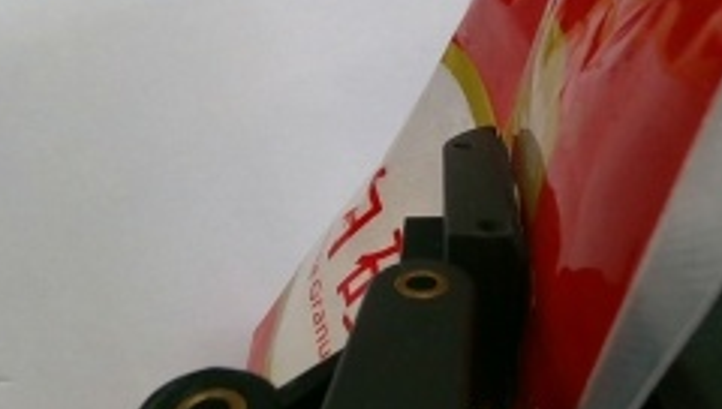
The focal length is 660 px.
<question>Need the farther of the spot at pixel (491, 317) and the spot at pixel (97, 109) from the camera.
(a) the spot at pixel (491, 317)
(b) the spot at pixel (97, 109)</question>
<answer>b</answer>
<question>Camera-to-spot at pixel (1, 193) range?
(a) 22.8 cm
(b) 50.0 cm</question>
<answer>a</answer>
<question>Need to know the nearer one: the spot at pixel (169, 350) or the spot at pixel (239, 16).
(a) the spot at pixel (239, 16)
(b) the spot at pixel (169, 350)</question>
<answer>b</answer>
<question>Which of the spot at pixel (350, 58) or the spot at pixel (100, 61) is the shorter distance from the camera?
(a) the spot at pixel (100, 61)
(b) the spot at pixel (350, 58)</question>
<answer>a</answer>
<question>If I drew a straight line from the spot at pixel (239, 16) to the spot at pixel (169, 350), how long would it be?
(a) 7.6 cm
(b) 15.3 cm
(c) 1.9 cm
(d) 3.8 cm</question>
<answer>b</answer>
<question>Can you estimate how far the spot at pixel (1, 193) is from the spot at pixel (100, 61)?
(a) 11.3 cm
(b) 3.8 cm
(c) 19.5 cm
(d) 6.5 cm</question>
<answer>d</answer>
